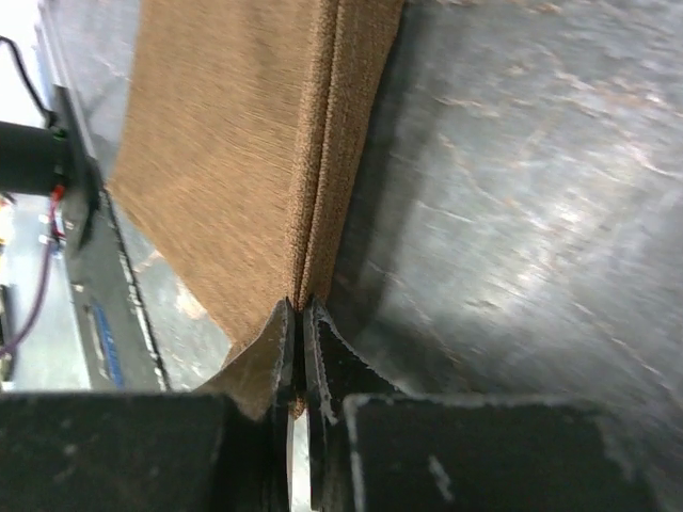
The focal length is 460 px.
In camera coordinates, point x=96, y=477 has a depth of 0.029m.
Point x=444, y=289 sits 0.128m from the camera.
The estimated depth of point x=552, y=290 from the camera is 0.108m.
